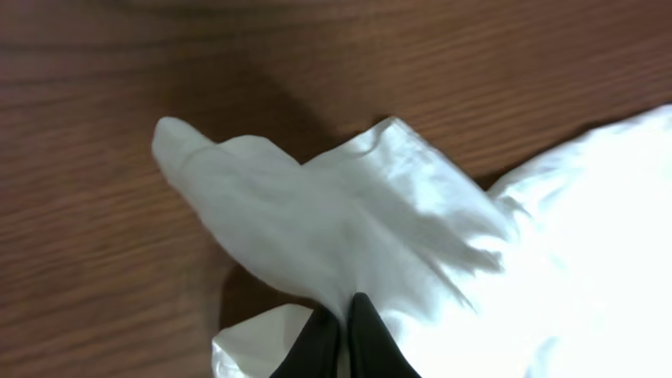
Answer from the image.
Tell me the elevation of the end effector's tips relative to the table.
The fingertips are 4.2 inches off the table.
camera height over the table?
The lens's height over the table is 8.0 inches.
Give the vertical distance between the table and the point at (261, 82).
The point at (261, 82) is 0.0 inches above the table.
